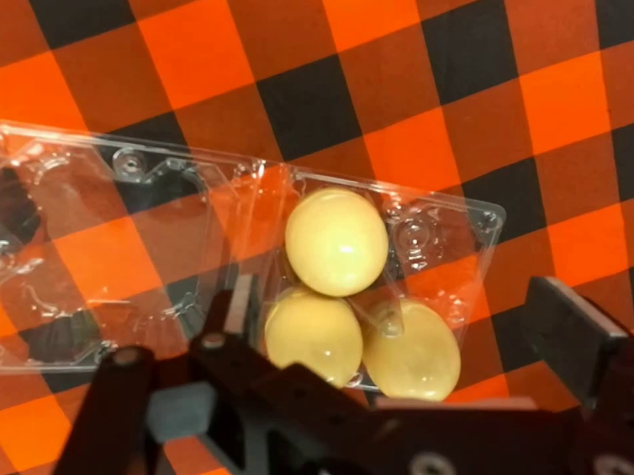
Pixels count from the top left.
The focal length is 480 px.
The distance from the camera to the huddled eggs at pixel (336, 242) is 19.4 centimeters.
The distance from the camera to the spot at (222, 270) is 24.7 centimeters.
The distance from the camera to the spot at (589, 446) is 7.7 centimeters.
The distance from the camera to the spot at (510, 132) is 24.7 centimeters.
